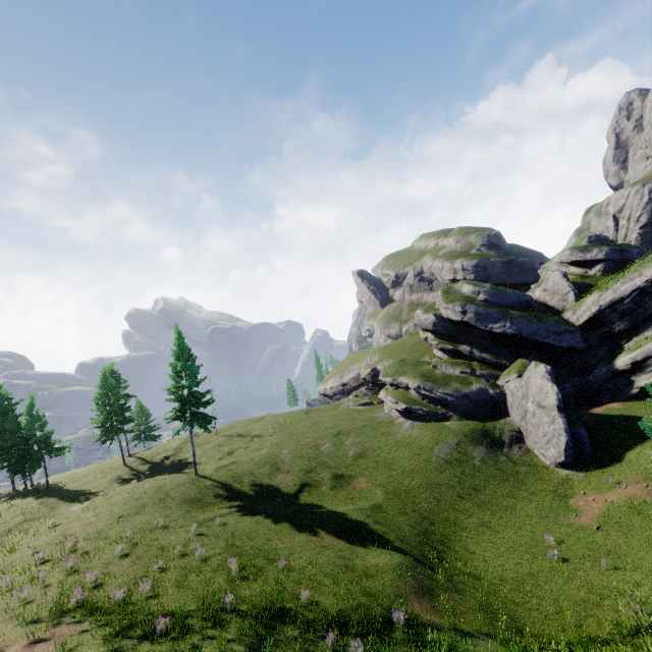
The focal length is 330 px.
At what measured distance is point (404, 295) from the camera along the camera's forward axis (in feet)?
241

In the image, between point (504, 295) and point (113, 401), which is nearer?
point (504, 295)

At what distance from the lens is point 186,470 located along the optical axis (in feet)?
116

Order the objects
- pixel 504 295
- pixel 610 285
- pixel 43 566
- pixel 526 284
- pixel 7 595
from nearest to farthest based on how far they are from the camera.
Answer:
pixel 7 595 < pixel 43 566 < pixel 610 285 < pixel 504 295 < pixel 526 284

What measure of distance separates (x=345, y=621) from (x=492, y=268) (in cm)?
5811

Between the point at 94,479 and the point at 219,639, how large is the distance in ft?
125

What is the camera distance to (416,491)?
2841 centimetres

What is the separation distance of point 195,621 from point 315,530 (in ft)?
35.5

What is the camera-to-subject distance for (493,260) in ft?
195

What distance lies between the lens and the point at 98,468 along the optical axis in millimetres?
44375

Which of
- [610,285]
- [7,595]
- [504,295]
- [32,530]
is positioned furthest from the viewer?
[504,295]

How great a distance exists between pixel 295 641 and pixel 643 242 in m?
78.7

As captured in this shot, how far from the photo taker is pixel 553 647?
14125 millimetres

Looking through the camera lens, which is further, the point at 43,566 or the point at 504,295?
the point at 504,295

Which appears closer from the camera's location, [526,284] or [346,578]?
[346,578]

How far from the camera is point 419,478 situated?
97.9 ft

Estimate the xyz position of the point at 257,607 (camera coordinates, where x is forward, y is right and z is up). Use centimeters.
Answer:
(1502, -317, -1297)

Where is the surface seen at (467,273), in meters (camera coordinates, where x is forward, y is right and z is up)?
(60.09, 26.01, 9.67)

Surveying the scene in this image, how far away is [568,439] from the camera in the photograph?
2739 cm

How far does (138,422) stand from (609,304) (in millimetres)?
70001

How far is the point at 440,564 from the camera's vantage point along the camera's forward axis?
2022cm

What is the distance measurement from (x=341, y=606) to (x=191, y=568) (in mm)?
8997

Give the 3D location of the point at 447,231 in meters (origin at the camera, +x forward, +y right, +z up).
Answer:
(74.88, 27.96, 21.64)
